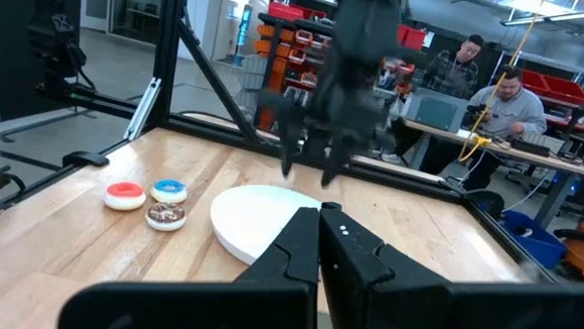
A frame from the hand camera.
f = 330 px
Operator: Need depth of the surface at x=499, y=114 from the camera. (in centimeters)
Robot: Approximately 210.8 centimeters
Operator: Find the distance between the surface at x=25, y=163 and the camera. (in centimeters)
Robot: Approximately 183.6 centimeters
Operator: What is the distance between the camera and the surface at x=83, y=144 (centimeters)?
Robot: Approximately 222.1 centimeters
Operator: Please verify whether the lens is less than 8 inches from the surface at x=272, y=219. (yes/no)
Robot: No
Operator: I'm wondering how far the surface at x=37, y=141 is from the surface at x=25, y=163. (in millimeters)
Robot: Approximately 341 millimeters
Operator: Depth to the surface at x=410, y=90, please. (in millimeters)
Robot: Approximately 2074 millimeters
